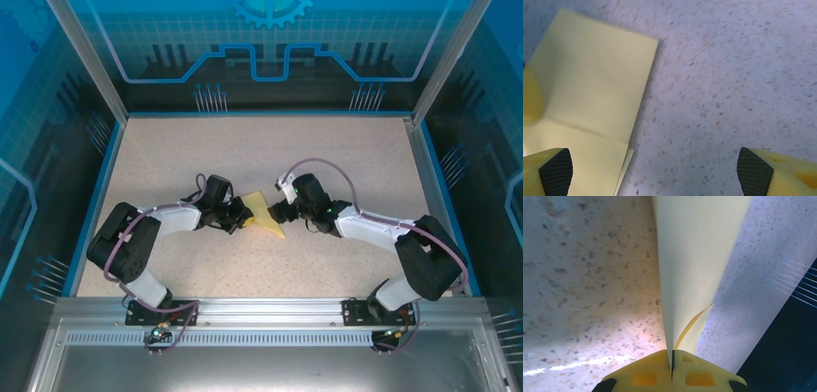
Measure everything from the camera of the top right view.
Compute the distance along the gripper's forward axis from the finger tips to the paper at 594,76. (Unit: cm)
11.7
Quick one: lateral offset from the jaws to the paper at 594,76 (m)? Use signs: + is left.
0.054
